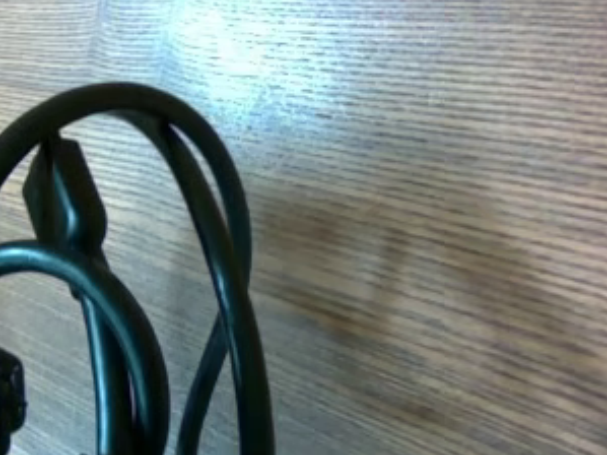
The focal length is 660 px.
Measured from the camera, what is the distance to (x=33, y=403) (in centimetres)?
24.9

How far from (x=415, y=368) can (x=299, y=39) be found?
0.102 meters

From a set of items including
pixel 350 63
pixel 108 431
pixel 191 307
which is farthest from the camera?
pixel 191 307

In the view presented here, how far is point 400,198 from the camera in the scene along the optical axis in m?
0.188

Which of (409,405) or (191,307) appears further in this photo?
(191,307)

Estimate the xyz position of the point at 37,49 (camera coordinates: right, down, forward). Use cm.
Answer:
(-10.9, -7.3, 25.8)

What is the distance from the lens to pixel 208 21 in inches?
8.68

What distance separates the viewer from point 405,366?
18.4 centimetres

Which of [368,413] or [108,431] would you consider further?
[368,413]

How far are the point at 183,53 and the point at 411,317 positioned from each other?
116 millimetres

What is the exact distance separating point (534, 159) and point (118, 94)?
0.103m

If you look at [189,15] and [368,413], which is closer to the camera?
[368,413]

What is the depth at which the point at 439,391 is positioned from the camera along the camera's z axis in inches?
7.08

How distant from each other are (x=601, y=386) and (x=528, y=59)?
8.0 centimetres

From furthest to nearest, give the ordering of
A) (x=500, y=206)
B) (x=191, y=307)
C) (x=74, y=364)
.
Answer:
(x=74, y=364), (x=191, y=307), (x=500, y=206)

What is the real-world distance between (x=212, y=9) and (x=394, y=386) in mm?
133

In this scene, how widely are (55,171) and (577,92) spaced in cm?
12.5

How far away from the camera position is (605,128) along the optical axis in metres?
0.168

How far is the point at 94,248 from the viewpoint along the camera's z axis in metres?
0.107

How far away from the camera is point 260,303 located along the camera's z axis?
20.5 cm

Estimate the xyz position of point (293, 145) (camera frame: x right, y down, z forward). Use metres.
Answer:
(-0.004, -0.025, 0.204)

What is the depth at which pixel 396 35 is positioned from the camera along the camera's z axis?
191 millimetres

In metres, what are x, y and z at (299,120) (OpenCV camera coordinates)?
(-0.002, -0.032, 0.203)
